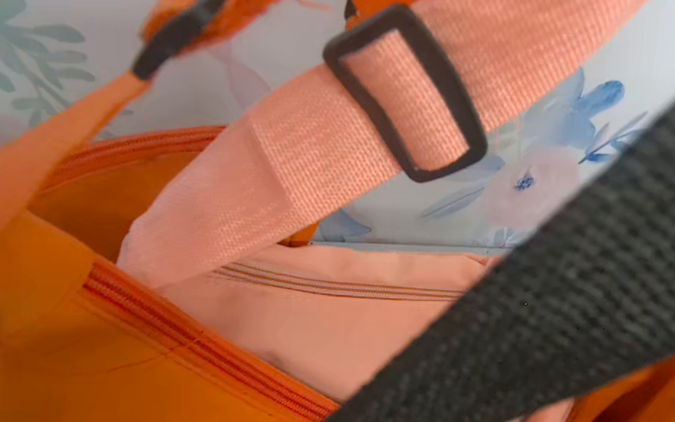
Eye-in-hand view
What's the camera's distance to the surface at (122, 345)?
Roughly 20.8 centimeters.

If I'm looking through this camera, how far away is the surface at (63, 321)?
Estimated at 20.2 centimeters.

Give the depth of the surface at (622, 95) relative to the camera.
About 50.3 centimeters from the camera.

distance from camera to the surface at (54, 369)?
I'd estimate 20.0 centimeters.

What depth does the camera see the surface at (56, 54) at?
Estimated at 36.5 centimeters.

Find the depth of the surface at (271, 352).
25.8 centimeters or so.

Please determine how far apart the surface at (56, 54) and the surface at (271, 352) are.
roughly 22.2 centimeters

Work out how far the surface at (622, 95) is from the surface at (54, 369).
I get 52.2 centimeters.

